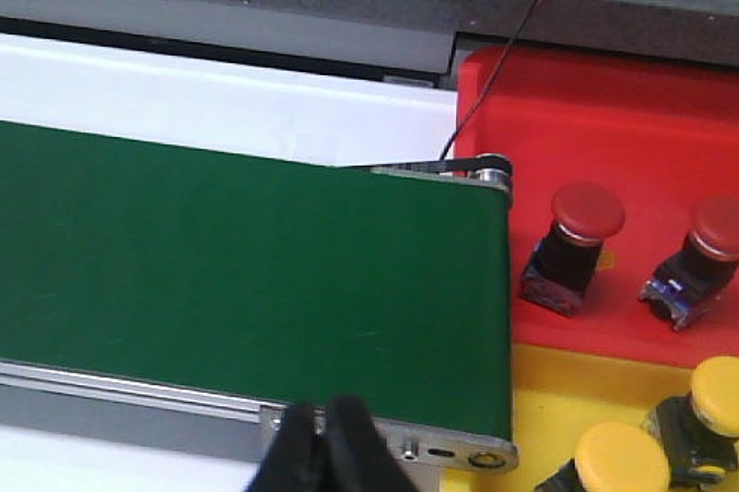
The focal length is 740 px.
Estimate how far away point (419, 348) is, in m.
0.342
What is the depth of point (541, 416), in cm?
39.6
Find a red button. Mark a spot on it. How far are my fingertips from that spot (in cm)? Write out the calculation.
Where the fingertips would meet: pixel (331, 458), depth: about 11.7 cm
Red button: pixel (587, 209), depth: about 38.6 cm
Forward = object depth - fingertip depth = 38.6 - 11.7 = 26.9 cm
Right of the fingertips: about 13.5 cm
Down from the fingertips: about -5.7 cm
Straight-line distance = sqrt(forward^2 + right^2 + down^2) = sqrt(26.9^2 + 13.5^2 + (-5.7)^2) = 30.6 cm
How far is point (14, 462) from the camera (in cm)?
37.6
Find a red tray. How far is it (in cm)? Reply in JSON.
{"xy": [672, 134], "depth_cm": 53.7}
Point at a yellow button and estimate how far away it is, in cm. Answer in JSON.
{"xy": [620, 462], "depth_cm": 30.1}
